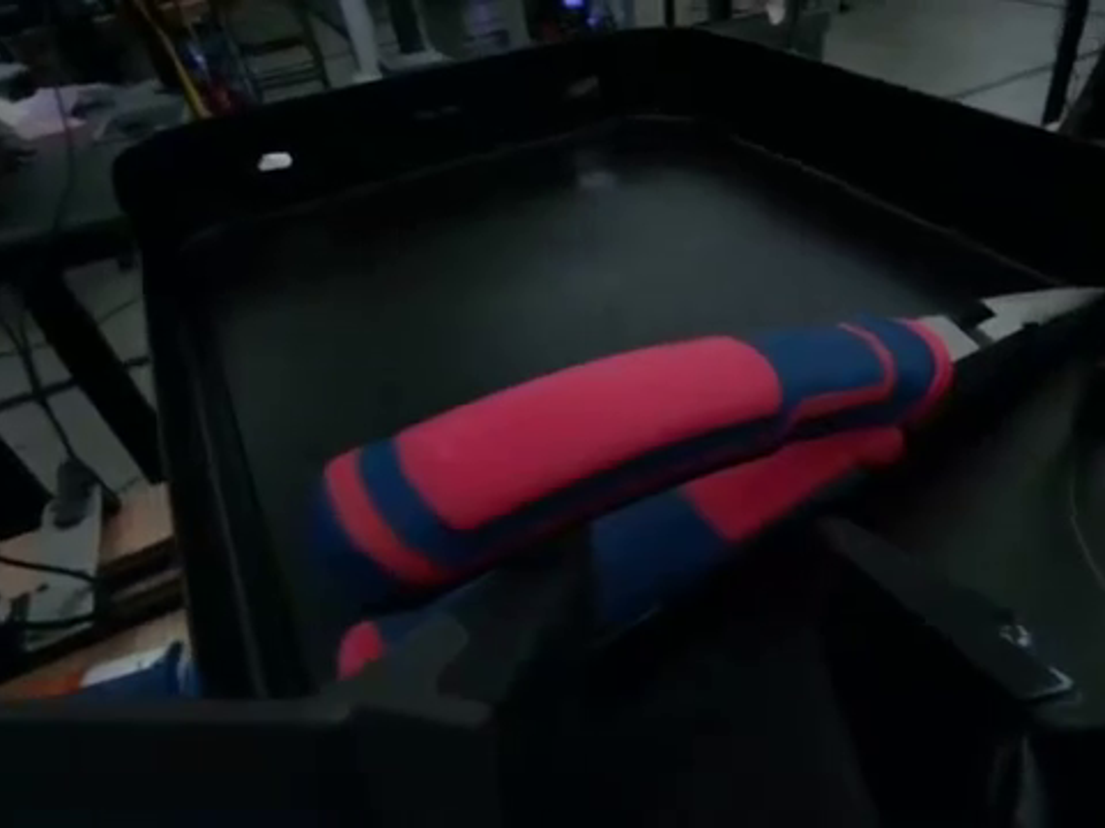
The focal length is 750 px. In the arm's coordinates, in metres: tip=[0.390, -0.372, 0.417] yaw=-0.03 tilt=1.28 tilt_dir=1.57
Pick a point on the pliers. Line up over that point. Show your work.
Pliers: at (622, 449)
Where the gripper would land: (698, 544)
Offset right in the image ≈ -0.009 m
Offset up in the image ≈ -0.002 m
Image right, in the arm's axes = (cos(yaw), sin(yaw)) = (cos(-0.03), sin(-0.03)) = (1.000, -0.030)
Image up, in the arm's axes = (-sin(yaw), cos(yaw)) = (0.030, 1.000)
Move = offset right × image right + offset up × image up = -0.009 × (1.000, -0.030) + (-0.002) × (0.030, 1.000) = (-0.009, -0.002) m
Goal = tip + move = (0.390, -0.372) + (-0.009, -0.002) = (0.381, -0.374) m
Length of the move = √((-0.009)² + (-0.002)²) = 0.009 m
Already lined up (within 0.02 m)? 0.009 < 0.02, so yes
